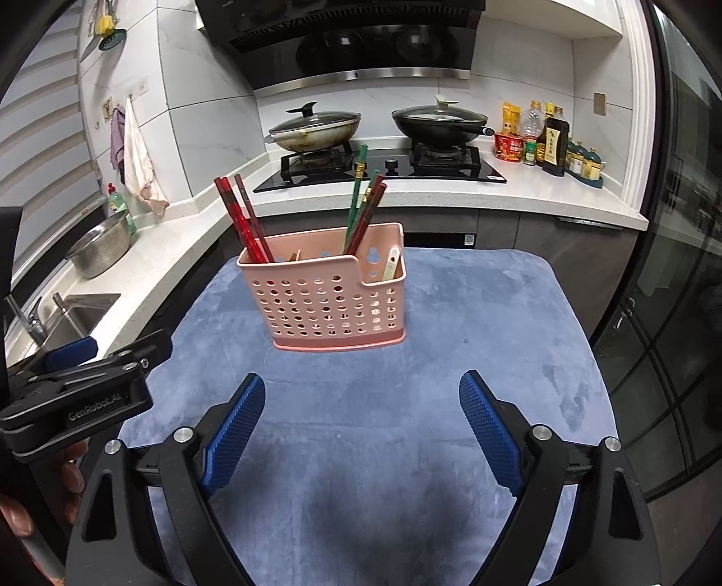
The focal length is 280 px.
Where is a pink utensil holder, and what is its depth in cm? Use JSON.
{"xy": [324, 302], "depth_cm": 31.9}
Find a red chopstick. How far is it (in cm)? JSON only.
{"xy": [374, 202], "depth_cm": 24.2}
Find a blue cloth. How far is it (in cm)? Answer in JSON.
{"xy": [364, 479], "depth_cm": 24.5}
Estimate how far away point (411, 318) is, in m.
0.40
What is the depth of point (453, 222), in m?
0.69
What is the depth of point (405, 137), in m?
1.03
